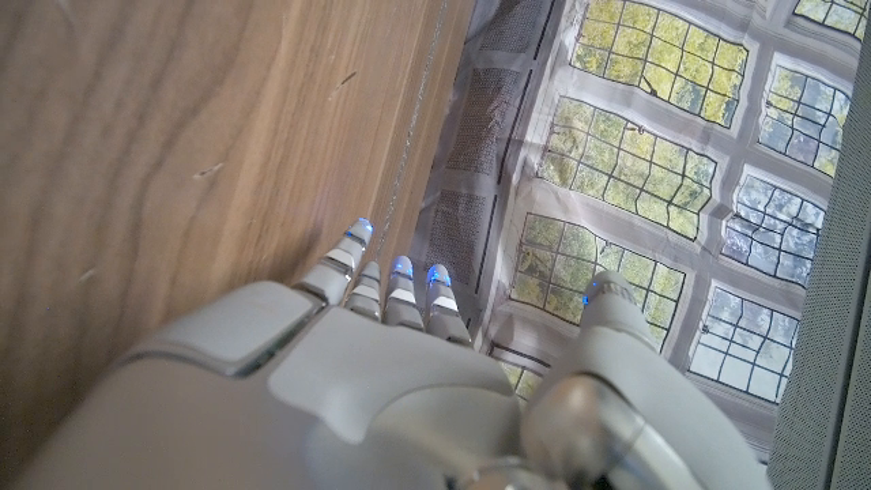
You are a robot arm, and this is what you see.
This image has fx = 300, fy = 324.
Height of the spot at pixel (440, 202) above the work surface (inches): 1.5
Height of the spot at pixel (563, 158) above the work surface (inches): 9.5
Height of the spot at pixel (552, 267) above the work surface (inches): 10.7
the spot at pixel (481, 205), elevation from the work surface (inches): 4.6
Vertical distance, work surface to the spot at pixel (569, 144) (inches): 9.7
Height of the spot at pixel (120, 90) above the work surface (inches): 0.0
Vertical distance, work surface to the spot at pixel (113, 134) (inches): 0.0
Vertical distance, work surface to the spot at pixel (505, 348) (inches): 9.1
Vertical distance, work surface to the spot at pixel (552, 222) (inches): 9.8
